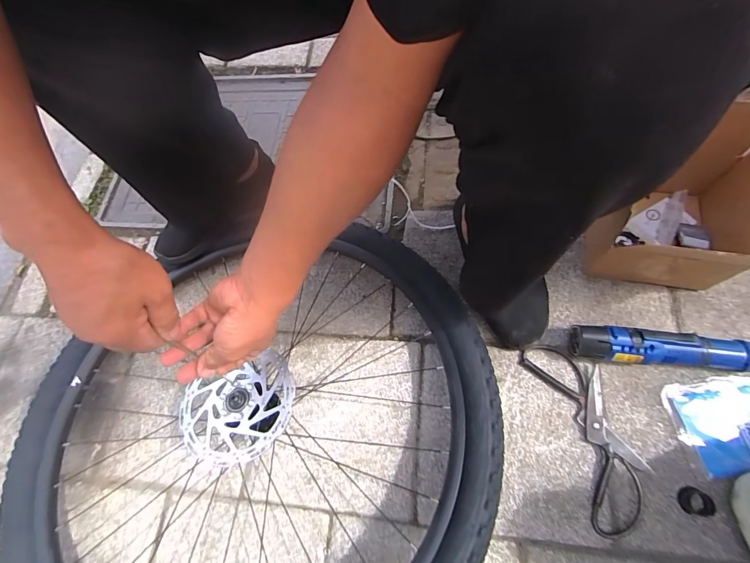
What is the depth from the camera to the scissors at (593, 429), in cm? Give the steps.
Edge pixels: (541, 343), (627, 533)
Actual size across the view ≈ 28.7 cm
Size in pixels = √((627 - 541)² + (533 - 343)²) = 209 px
Focal length ≈ 370 px
Depth = focal length × actual size / size in pixels = 370 × 28.7 / 209 = 50.8 cm
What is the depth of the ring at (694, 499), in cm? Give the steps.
Edge pixels: (677, 491), (715, 513)
Actual size across the view ≈ 5.5 cm
Size in pixels = √((715 - 677)² + (513 - 491)²) = 44 px
Depth = focal length × actual size / size in pixels = 370 × 5.5 / 44 = 46.2 cm
